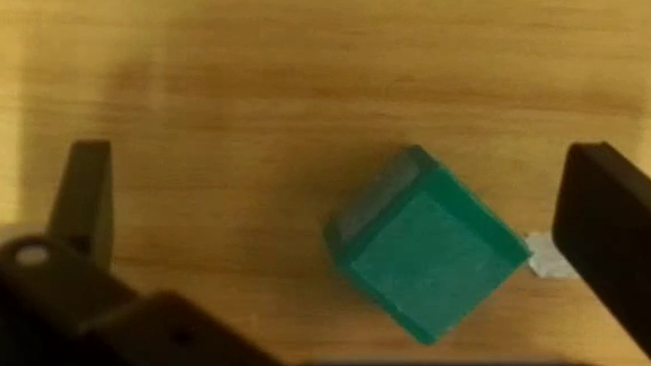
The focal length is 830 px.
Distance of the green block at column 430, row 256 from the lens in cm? 20.3 centimeters
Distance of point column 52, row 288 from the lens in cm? 10.3 centimeters
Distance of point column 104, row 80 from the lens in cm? 21.0 centimeters
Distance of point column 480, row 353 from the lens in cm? 24.0 centimeters
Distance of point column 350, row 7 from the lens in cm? 21.2 centimeters
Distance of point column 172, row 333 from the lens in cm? 9.1 centimeters
